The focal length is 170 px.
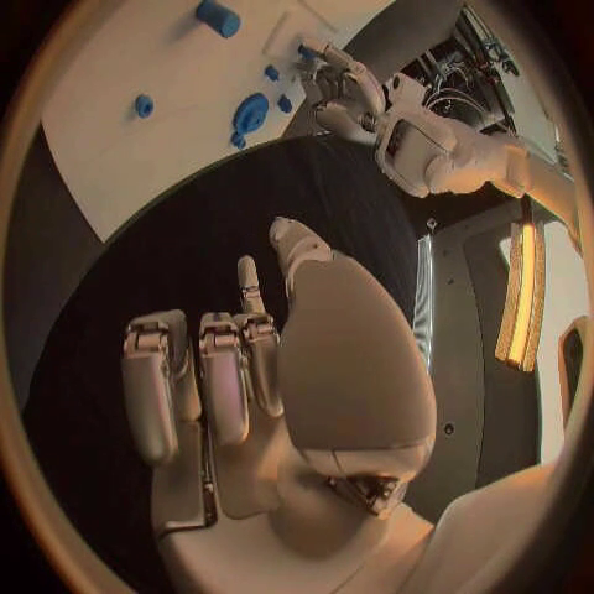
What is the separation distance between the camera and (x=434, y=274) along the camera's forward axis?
1.620 m

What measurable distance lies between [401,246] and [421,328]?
73.5 centimetres

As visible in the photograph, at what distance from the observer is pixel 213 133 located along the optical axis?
0.171 meters

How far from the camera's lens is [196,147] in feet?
0.550

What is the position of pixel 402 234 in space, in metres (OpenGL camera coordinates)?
(1.311, 0.597, -1.686)

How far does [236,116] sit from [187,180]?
10.8 centimetres

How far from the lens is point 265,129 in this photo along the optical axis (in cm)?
25.7

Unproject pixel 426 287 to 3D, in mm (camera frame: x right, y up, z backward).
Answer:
(1566, 86, -1589)

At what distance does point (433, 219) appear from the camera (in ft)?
6.527

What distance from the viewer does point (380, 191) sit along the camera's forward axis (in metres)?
1.525

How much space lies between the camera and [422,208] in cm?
204.4

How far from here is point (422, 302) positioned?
4.953 feet

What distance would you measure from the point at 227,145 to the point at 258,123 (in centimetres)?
5.9

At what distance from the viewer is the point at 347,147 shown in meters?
1.285

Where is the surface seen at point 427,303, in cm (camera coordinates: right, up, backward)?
(146.4, -6.0, -146.5)
